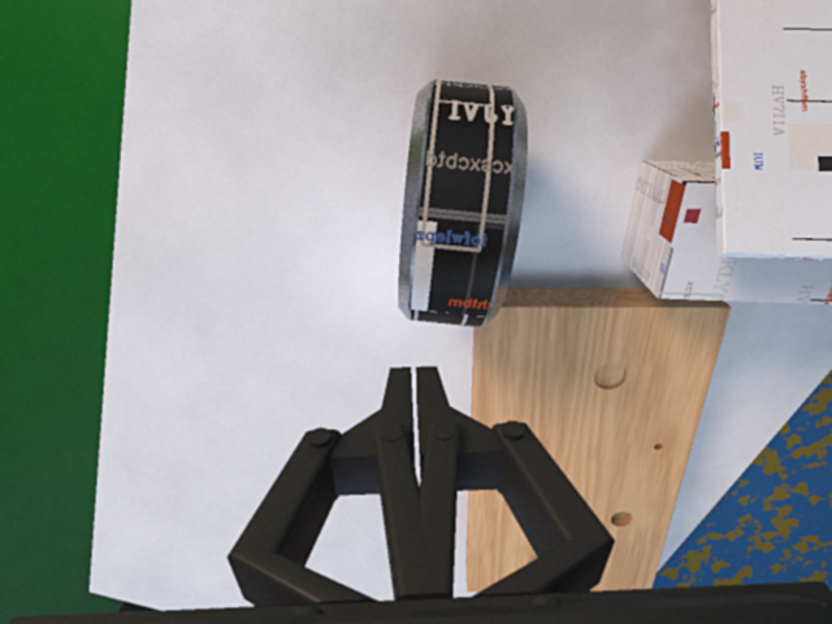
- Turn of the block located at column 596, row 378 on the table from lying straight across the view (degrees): 89
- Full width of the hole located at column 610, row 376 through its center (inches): 0.6
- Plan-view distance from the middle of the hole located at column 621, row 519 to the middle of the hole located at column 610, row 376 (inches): 3.8
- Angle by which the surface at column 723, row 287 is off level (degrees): 0
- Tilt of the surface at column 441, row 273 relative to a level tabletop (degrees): 13
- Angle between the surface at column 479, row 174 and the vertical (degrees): 63
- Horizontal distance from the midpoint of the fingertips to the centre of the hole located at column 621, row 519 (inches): 7.3
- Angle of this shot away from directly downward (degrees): 26
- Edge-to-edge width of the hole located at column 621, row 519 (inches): 0.5
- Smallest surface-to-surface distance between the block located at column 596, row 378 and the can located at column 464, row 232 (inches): 0.4
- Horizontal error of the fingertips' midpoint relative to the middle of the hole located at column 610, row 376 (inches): 4.1
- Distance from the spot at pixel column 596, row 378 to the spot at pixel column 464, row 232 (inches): 5.3
